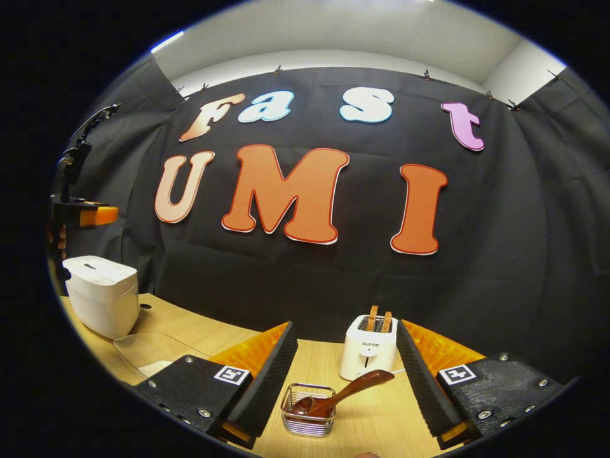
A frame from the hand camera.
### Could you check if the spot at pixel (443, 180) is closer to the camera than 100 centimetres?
Yep.

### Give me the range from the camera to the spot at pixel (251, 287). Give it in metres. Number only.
0.612

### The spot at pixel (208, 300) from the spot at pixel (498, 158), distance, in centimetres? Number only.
127.2

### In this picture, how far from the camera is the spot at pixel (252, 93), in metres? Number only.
0.664

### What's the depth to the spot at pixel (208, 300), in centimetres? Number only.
64.4

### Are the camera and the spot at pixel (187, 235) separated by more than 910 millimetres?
Nope.

